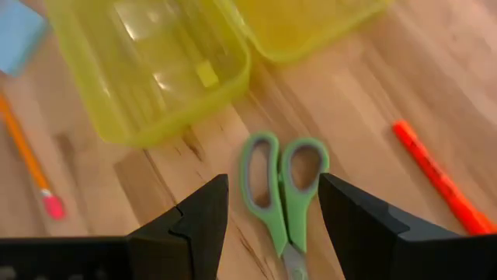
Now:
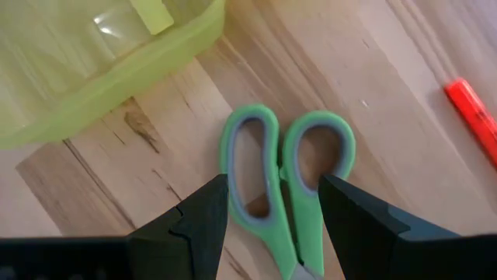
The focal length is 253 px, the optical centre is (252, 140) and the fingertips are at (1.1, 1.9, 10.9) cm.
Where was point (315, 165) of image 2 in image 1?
[304, 174]
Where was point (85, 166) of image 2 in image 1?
[154, 167]
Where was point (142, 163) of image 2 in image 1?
[190, 168]
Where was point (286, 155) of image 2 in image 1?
[283, 165]
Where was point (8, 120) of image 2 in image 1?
[119, 133]
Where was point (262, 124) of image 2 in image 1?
[268, 144]
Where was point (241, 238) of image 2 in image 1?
[249, 221]
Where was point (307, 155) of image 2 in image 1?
[299, 167]
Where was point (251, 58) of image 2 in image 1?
[265, 104]
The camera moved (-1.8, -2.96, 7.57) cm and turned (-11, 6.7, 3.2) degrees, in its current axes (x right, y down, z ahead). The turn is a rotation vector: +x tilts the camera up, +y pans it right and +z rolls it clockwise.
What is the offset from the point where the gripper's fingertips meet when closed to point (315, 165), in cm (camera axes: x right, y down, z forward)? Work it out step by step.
Match in image 1: (304, 174)
Lens distortion: small
Without the rotation = (304, 174) rotated by (11, -6.7, -3.2) degrees = (274, 123)
Shift in y = 123 − 165 = -42 px
Pixels from centre = 123 − 140 = -17 px
Depth = (focal length × move down − pixels from centre × move ahead) ÷ shift = (253 × (-2.96) − (-17) × 7.57) ÷ (-42) = (-748.88 − (-128.69)) ÷ (-42) = -620.19 ÷ (-42) = 14.8 cm
Right of the camera = (x − centre x) × depth ÷ focal length = (315 − 252) × 14.8 ÷ 253 = 3.7 cm
Down from the camera = (y − centre y) × depth ÷ focal length = (165 − 140) × 14.8 ÷ 253 = 1.5 cm
From the fingertips = (right, down, depth) − fingertips = (3.7, 1.5, 14.8) − (1.1, 1.9, 10.9) = (2.6, -0.4, 3.9) cm
Is that point where the fingertips would close? no
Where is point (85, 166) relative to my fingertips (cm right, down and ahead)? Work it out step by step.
Match in image 1: (154, 167)
Lens distortion: small
Without the rotation = (154, 167) rotated by (11, -6.7, -3.2) degrees = (119, 125)
Shift in y = 125 − 166 = -41 px
Pixels from centre = 125 − 140 = -15 px
Depth = (focal length × move down − pixels from centre × move ahead) ÷ shift = (253 × (-2.96) − (-15) × 7.57) ÷ (-41) = (-748.88 − (-113.55)) ÷ (-41) = -635.33 ÷ (-41) = 15.5 cm
Right of the camera ≈ -10.4 cm
Down from the camera ≈ 1.6 cm
From the fingertips = (right, down, depth) − fingertips = (-10.4, 1.6, 15.5) − (1.1, 1.9, 10.9) = (-11.5, -0.3, 4.6) cm
Is that point where the fingertips would close? no
